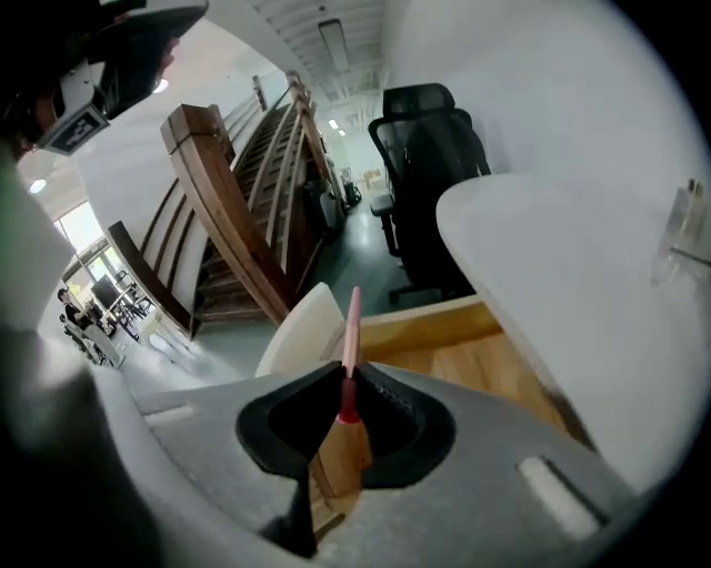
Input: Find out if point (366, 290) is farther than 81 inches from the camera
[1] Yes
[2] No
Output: [2] No
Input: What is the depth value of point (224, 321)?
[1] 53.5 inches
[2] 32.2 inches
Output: [1] 53.5 inches
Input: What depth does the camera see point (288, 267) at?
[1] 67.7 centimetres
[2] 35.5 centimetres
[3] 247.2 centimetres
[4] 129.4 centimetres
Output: [4] 129.4 centimetres
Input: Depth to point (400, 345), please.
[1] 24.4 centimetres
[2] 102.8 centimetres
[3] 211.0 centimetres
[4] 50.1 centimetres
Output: [1] 24.4 centimetres
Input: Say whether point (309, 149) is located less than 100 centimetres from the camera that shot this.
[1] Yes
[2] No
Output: [2] No
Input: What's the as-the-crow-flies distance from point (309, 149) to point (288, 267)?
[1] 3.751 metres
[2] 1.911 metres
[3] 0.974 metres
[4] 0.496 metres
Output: [2] 1.911 metres
